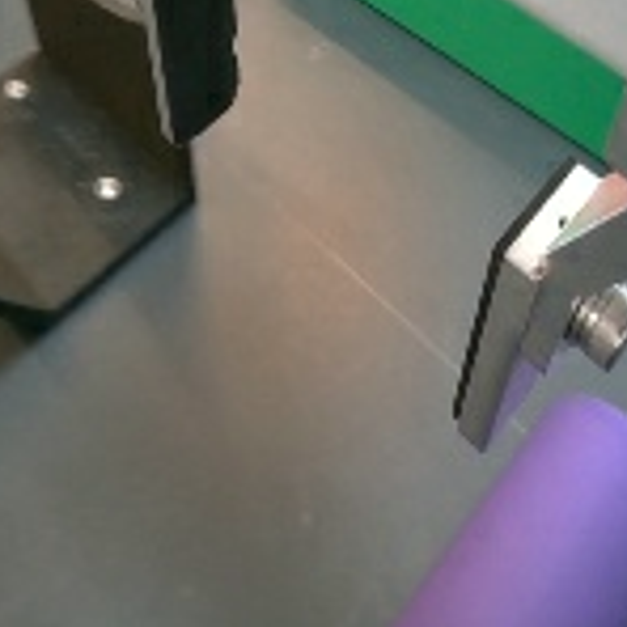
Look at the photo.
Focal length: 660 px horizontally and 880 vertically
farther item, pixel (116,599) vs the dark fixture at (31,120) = dark fixture at (31,120)
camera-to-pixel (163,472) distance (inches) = 9.2
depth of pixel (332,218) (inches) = 11.7
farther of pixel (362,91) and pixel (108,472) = pixel (362,91)
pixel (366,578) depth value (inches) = 8.5
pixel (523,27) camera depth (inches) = 12.6
